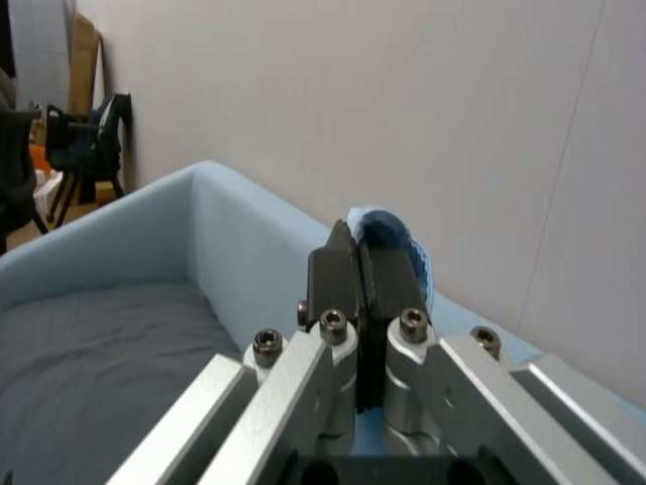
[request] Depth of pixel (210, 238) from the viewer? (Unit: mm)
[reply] Its depth is about 1211 millimetres.
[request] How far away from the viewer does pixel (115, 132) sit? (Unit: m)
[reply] About 2.271 metres.
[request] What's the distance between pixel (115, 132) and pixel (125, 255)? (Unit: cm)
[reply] Best guess: 142.5 centimetres.
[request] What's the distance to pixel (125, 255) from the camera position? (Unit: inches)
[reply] Pixel (125, 255) sits about 47.0 inches away.
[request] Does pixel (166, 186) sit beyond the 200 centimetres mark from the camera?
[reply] no
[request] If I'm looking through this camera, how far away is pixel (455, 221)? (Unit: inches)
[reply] 25.2 inches from the camera.
